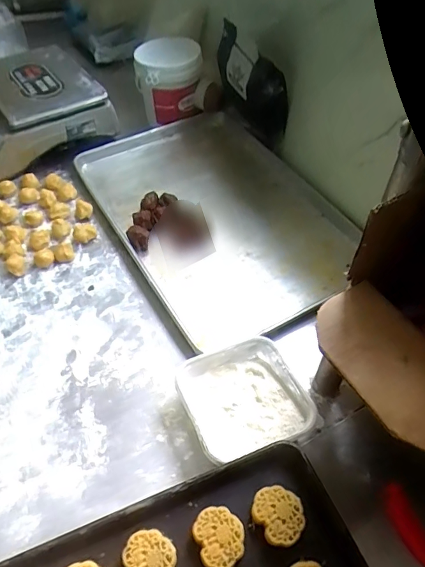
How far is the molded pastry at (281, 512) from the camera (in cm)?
49.7
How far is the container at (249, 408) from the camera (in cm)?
62.0
